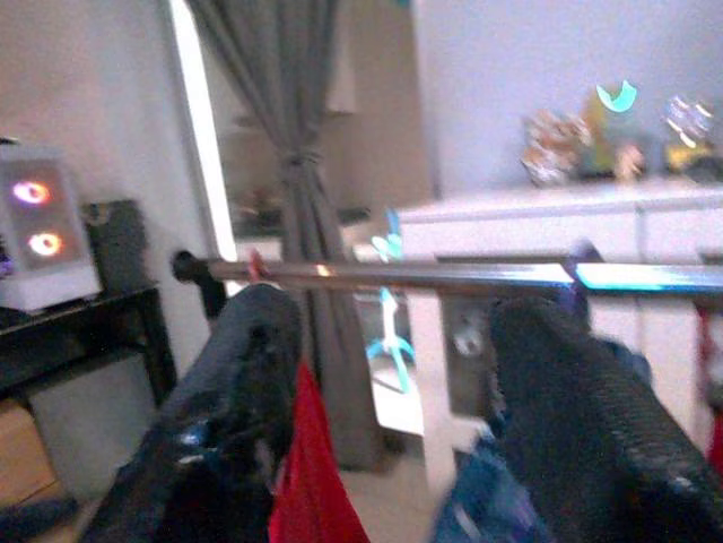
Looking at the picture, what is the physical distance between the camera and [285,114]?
4.007 ft

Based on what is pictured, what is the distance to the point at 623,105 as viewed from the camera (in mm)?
872

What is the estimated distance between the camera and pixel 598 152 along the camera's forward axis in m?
0.888

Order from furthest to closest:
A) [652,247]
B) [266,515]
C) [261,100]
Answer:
[261,100] → [652,247] → [266,515]

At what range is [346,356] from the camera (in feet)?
4.167

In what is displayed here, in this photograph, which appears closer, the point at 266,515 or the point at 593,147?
the point at 266,515

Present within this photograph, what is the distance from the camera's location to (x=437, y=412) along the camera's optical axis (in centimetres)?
91.4

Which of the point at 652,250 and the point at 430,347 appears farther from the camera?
the point at 430,347

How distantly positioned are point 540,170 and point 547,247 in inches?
11.50

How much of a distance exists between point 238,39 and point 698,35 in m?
1.041

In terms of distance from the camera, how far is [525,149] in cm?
98.1

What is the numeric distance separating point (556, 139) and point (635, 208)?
339 millimetres

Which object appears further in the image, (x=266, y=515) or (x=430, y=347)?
(x=430, y=347)

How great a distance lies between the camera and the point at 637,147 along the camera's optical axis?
85.8 cm

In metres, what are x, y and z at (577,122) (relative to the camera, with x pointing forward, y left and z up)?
(0.899, -0.420, 0.283)

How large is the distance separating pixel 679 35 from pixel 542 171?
318mm

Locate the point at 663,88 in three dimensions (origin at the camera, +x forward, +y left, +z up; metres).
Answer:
(0.844, -0.552, 0.327)

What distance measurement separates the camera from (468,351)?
2.921ft

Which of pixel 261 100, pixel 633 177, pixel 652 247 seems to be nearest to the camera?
pixel 652 247

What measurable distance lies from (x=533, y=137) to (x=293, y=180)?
61.7 centimetres

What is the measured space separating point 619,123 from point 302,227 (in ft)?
2.527

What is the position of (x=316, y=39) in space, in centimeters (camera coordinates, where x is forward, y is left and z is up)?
(119.3, 12.5, 59.4)

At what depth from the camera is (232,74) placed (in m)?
1.255
